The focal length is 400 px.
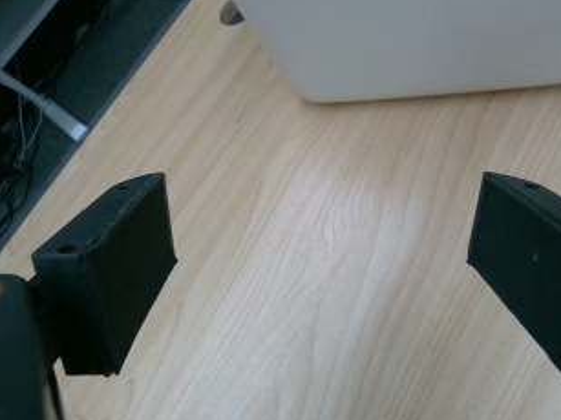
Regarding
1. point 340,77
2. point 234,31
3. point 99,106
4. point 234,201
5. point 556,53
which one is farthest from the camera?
point 99,106

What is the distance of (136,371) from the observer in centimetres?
30.2

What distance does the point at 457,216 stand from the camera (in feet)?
0.81

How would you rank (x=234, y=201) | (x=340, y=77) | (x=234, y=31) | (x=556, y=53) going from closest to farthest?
(x=556, y=53)
(x=340, y=77)
(x=234, y=201)
(x=234, y=31)

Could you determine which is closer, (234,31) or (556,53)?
(556,53)

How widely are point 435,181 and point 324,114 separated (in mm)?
110

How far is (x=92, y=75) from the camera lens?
6.289ft

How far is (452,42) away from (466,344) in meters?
0.17

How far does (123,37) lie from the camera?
193.8 cm

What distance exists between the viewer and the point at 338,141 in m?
0.31

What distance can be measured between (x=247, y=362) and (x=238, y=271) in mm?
66

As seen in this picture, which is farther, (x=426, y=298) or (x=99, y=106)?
(x=99, y=106)

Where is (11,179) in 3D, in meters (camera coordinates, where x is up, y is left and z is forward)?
(0.136, 1.215, 1.842)

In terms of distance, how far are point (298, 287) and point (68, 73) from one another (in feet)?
7.14

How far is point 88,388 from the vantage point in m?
0.31

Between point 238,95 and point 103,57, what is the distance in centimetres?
187.0

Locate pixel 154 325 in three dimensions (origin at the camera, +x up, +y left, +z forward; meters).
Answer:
(-0.090, 0.097, 0.311)

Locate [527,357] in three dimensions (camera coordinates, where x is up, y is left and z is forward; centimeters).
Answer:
(-7.8, -13.1, 20.2)

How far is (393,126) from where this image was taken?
291 millimetres

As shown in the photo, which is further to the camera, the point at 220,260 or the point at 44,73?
the point at 44,73

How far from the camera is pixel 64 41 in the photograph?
2099 mm

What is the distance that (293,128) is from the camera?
1.088 feet

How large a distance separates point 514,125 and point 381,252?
0.12m
